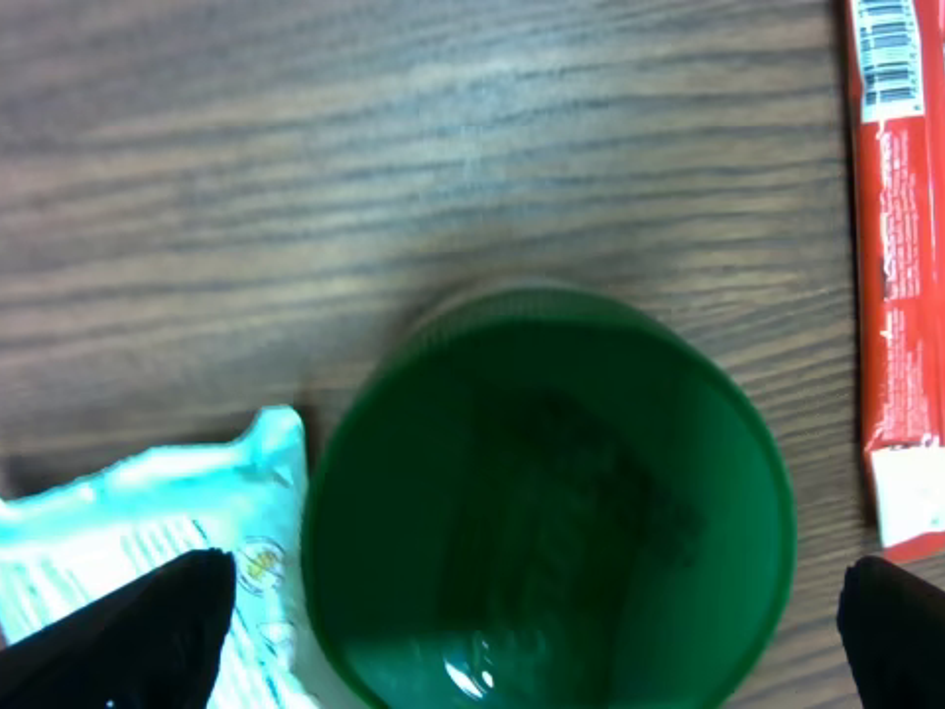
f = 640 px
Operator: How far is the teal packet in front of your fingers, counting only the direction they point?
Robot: About 3.5 centimeters
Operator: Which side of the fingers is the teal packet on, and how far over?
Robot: 10.4 centimeters to the left
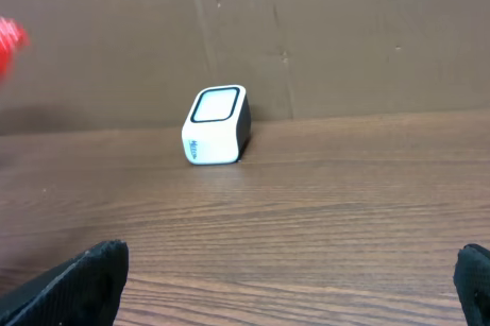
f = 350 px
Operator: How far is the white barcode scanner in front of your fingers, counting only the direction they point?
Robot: About 39.9 centimeters
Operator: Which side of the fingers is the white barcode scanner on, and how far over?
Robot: 11.7 centimeters to the left
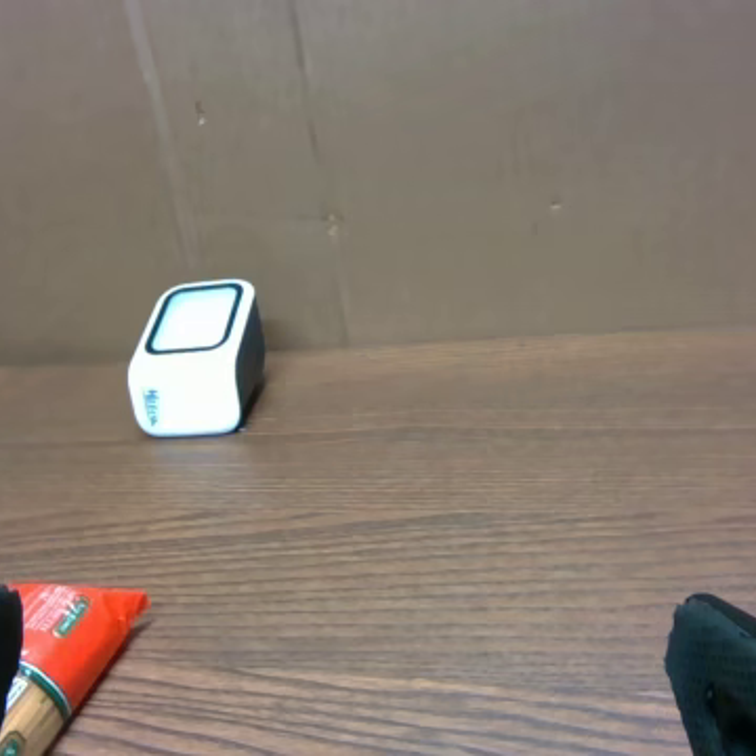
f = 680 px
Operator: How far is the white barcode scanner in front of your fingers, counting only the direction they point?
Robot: About 40.0 centimeters
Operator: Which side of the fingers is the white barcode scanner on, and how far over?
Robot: 11.7 centimeters to the left
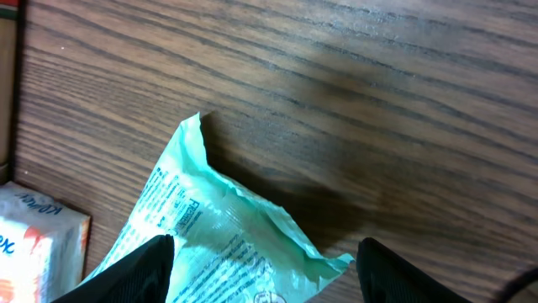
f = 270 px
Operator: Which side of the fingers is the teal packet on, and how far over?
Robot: 0.6 centimeters to the left
